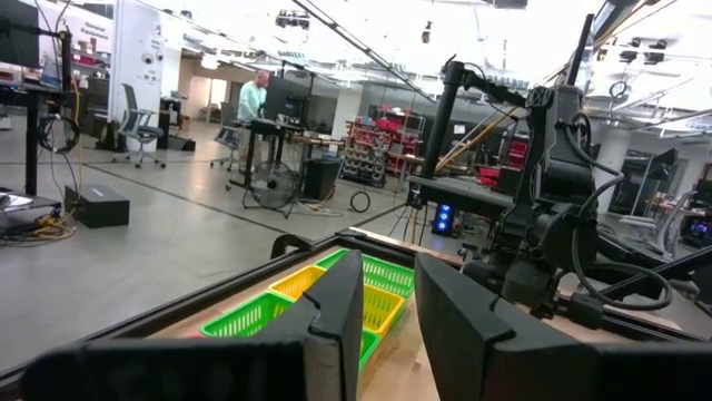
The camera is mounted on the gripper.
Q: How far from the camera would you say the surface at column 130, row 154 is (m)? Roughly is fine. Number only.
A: 4.3
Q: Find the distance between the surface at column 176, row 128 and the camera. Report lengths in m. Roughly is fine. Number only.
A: 4.8
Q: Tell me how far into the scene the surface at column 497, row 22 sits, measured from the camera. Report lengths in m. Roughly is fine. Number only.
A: 4.1
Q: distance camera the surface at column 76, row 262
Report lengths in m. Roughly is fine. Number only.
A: 2.1
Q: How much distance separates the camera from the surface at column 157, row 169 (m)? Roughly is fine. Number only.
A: 3.9
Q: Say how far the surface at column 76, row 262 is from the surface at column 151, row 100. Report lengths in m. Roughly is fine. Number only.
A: 2.9
